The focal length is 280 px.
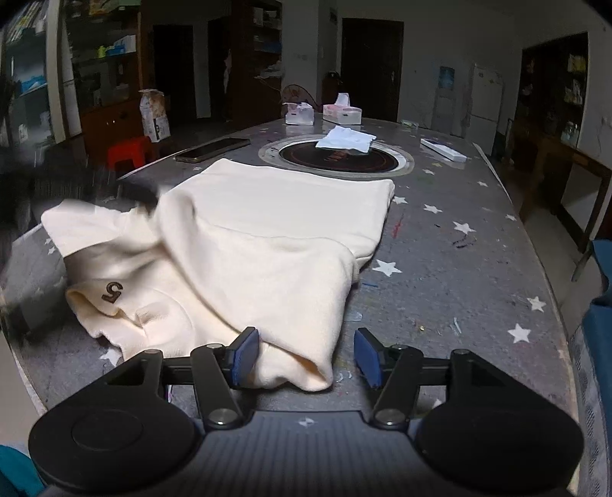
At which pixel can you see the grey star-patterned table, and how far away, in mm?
(459, 268), 244 mm

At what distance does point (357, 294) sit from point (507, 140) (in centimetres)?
483.2

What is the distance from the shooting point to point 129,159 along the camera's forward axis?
1.624 m

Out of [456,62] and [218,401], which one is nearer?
[218,401]

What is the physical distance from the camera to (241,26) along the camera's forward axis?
2.706 meters

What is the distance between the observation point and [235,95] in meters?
3.359

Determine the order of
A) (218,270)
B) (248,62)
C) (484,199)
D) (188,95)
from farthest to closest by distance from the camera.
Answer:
(188,95) > (248,62) > (484,199) > (218,270)

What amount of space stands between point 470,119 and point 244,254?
4.593 metres

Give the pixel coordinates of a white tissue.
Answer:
(346,140)

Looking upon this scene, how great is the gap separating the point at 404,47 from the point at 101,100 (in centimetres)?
436.8

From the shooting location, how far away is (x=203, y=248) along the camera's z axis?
0.648ft

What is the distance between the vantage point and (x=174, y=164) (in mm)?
488

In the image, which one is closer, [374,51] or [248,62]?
[248,62]

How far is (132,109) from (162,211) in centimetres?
234.3

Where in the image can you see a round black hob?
(337, 157)

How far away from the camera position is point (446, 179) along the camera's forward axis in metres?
0.448

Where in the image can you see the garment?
[268, 237]

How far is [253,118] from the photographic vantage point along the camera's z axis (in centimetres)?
355.1

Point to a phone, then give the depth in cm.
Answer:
(212,149), 52.7 cm

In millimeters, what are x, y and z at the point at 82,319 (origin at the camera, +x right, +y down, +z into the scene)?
(-159, 39, 155)

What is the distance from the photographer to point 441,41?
3082 millimetres

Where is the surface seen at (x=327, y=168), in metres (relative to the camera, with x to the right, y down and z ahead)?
(0.037, -0.162, 0.461)

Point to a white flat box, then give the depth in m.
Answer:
[442,149], 0.591 m
